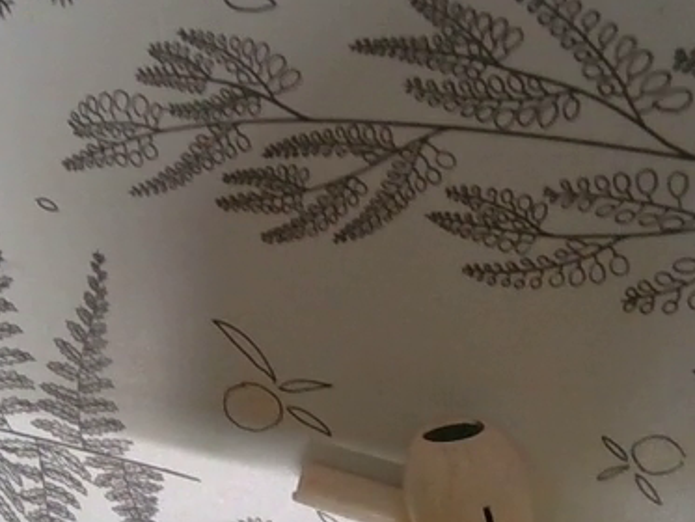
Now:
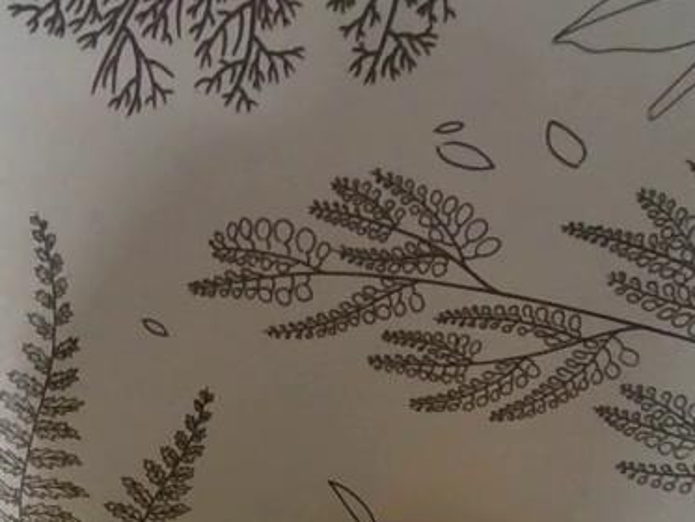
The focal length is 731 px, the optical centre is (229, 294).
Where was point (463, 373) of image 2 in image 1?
[299, 201]
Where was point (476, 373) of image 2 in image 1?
[311, 199]
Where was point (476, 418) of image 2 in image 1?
[322, 242]
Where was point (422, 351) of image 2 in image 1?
[259, 187]
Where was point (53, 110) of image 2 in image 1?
out of view
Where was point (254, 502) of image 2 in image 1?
[158, 347]
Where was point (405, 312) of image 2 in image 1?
[236, 153]
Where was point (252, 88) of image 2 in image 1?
out of view
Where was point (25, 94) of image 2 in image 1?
out of view
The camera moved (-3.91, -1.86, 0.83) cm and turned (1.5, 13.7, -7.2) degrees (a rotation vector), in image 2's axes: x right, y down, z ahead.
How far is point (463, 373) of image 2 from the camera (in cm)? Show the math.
Same point in image 1: (299, 201)
Lens distortion: small
Without the rotation = (299, 201) rotated by (-1.5, -13.7, 7.2) degrees = (134, 219)
Parallax in x = 134 − 463 = -329 px
Pixels from centre = 134 − 229 = -95 px
Depth = (focal length × move right − pixels from centre × move ahead) / parallax = (731 × (-3.91) − (-95) × 0.83) / (-329) = (-2858.21 − (-78.85)) / (-329) = -2779.36 / (-329) = 8.4 cm
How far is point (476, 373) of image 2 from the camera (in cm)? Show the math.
Same point in image 1: (311, 199)
Lens distortion: small
Without the rotation = (311, 199) rotated by (-1.5, -13.7, 7.2) degrees = (146, 218)
Parallax in x = 146 − 476 = -330 px
Pixels from centre = 146 − 229 = -83 px
Depth = (focal length × move right − pixels from centre × move ahead) / parallax = (731 × (-3.91) − (-83) × 0.83) / (-330) = (-2858.21 − (-68.89)) / (-330) = -2789.32 / (-330) = 8.5 cm
